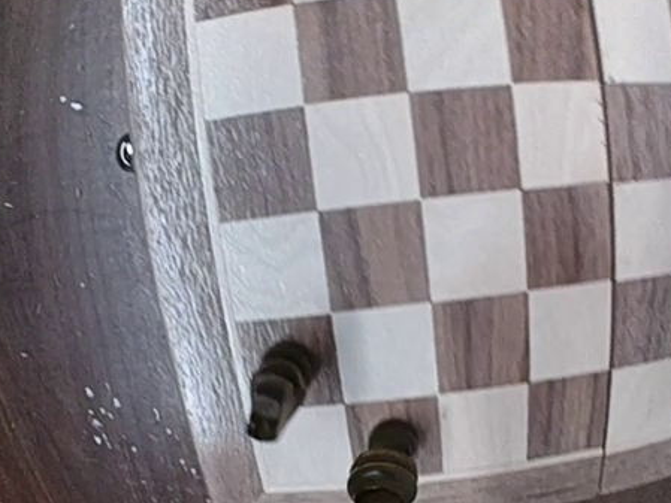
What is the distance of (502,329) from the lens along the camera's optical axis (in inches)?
5.78

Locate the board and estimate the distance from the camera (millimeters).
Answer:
(464, 244), 143 millimeters

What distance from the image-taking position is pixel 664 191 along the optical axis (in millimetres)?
135

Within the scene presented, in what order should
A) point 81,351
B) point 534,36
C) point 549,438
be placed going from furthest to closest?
point 81,351, point 549,438, point 534,36

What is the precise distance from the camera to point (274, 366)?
0.139 m

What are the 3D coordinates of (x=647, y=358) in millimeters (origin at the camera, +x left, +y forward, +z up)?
(-104, 145, -36)

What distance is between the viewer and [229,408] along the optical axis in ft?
0.523

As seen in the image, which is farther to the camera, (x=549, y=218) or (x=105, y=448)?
(x=105, y=448)

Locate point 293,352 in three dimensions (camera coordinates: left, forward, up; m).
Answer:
(0.013, 0.149, -0.030)

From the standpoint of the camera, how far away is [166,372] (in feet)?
0.609

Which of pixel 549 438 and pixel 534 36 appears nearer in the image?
pixel 534 36

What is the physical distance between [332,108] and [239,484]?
0.129 m

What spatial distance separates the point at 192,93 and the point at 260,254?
0.172ft

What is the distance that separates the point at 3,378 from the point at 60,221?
8.4cm

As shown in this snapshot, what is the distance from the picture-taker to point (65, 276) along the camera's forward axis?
0.182 meters

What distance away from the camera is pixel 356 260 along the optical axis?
14.7cm

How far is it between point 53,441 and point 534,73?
0.242m

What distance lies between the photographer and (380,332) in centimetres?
15.0
